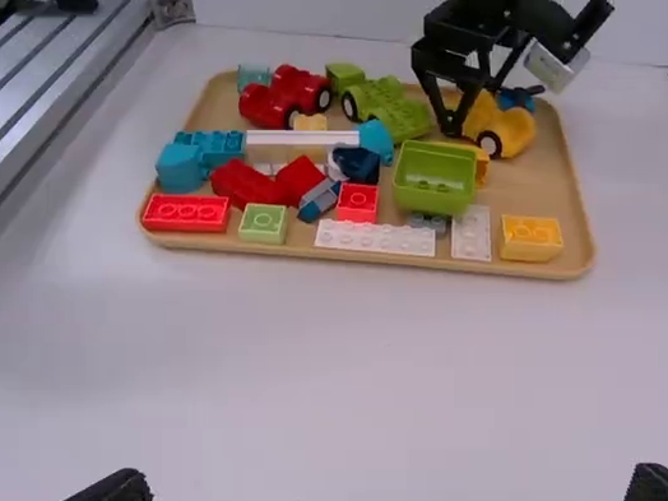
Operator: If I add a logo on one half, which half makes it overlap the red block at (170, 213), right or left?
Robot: Left
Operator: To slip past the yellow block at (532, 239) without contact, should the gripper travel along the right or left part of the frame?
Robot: Left
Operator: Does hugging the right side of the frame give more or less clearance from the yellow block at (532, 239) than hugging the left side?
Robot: Less
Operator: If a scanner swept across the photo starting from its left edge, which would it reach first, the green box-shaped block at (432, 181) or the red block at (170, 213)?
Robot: The red block
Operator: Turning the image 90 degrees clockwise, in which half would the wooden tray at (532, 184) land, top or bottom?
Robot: Bottom
